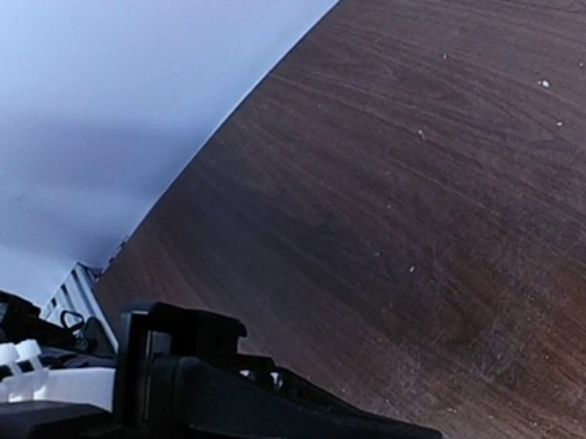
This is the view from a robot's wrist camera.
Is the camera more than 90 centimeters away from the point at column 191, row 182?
no
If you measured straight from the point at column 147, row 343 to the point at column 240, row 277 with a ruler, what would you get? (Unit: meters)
0.356 meters
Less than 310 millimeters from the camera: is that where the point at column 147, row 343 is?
yes
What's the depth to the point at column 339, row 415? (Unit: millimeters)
132 millimeters
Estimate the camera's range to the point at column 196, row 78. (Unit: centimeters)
65.9 centimeters
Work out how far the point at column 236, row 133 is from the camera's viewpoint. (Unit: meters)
0.630 meters
